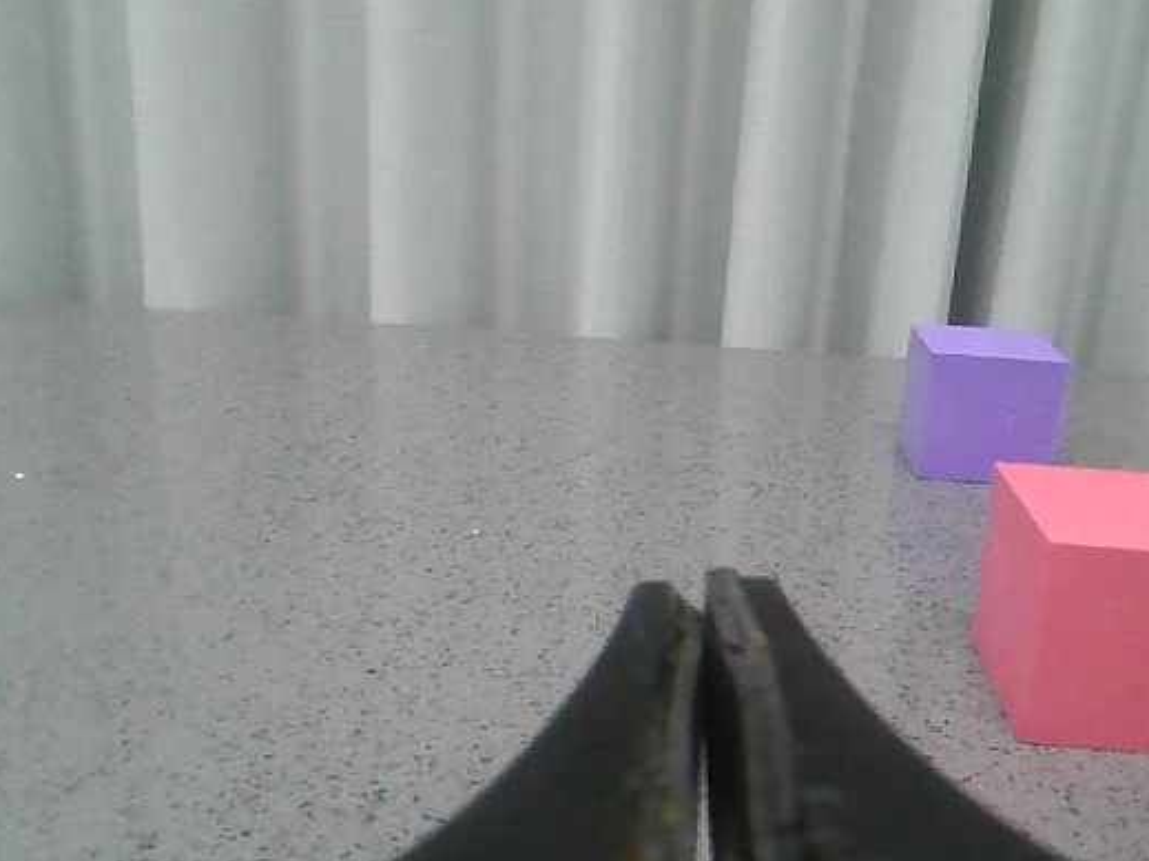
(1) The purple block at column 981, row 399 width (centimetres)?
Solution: Probably around 7.6cm.
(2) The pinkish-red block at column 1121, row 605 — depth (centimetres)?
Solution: It's about 28.5cm away.
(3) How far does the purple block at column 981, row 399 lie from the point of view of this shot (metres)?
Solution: I'd say 0.478m.
